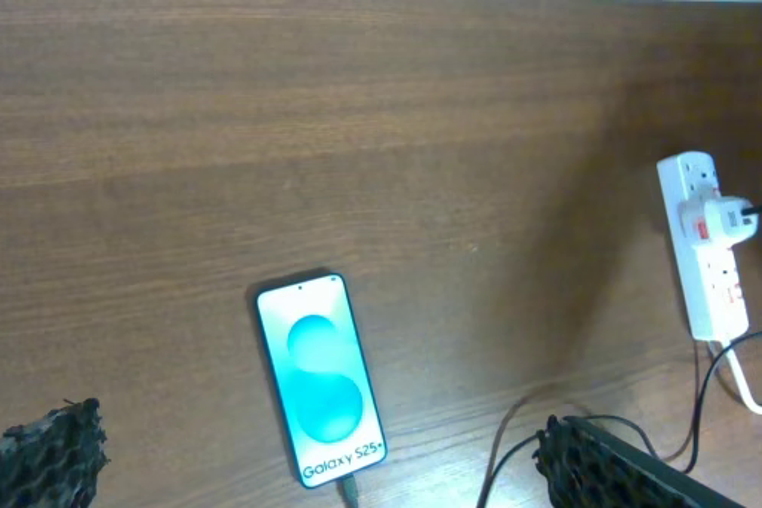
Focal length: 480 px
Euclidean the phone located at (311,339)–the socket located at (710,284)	0.447 m
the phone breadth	0.073 m
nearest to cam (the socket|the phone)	the phone
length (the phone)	0.156 m
